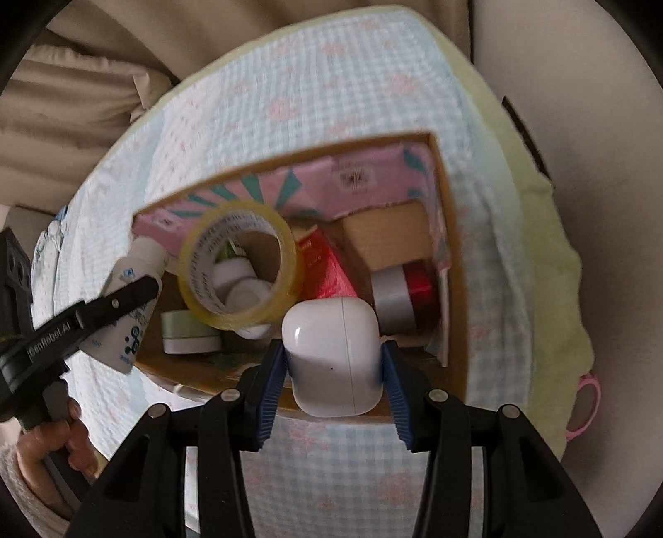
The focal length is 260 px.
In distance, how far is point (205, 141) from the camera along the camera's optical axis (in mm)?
327

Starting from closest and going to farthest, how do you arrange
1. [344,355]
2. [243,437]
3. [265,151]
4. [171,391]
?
[243,437] → [344,355] → [171,391] → [265,151]

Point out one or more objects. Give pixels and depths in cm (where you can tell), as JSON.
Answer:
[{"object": "white rounded earbud case", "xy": [332, 327], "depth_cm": 10.7}, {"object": "bottle", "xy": [140, 257]}, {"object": "clear tape roll", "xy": [240, 265]}, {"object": "red packet", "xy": [327, 269], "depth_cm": 19.6}, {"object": "pale green jar", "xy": [188, 331], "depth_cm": 22.4}]

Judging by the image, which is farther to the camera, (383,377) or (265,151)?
(265,151)

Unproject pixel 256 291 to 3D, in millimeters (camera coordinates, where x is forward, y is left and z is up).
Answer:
(214, 66, -8)

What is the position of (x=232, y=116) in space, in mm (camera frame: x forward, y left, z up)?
(315, 159, 262)

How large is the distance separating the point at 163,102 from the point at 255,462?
0.800 m

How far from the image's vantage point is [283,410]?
13.7cm

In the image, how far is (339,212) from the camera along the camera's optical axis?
0.224 m

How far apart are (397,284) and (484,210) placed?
114mm

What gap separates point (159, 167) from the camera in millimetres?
367

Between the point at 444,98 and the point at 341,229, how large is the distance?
0.665ft

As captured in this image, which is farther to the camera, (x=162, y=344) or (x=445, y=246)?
(x=162, y=344)

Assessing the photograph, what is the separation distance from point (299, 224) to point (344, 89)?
19.8cm

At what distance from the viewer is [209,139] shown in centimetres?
32.5

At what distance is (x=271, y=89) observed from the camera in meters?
0.297

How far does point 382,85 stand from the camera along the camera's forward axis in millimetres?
240

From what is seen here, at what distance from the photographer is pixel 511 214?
0.184 meters
